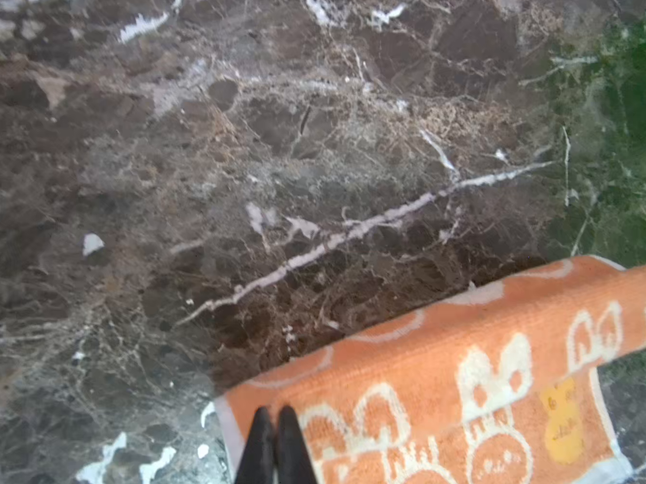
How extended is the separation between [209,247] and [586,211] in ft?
0.918

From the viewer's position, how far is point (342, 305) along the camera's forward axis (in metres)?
0.199

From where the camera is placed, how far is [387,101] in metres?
0.217

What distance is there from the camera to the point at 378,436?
12.1 cm

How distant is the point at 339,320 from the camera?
0.198 m

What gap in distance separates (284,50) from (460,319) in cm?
16.4

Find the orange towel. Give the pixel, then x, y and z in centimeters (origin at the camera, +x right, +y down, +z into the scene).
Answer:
(448, 418), at (4.8, 6.5, 13.8)

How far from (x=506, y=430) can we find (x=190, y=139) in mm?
254

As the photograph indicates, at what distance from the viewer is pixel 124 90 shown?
0.156m

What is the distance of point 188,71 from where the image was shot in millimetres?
169

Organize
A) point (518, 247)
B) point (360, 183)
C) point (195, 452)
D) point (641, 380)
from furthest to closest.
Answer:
point (641, 380)
point (518, 247)
point (360, 183)
point (195, 452)

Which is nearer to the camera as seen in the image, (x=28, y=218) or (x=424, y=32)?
(x=28, y=218)

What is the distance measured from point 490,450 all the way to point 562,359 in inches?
3.57

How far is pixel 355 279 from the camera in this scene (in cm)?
20.3

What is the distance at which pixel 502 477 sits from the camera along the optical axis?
8.88 inches

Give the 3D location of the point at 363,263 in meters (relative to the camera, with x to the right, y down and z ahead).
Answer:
(0.023, 0.012, 0.205)

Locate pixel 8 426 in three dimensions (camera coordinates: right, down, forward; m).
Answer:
(-0.146, 0.081, 0.131)
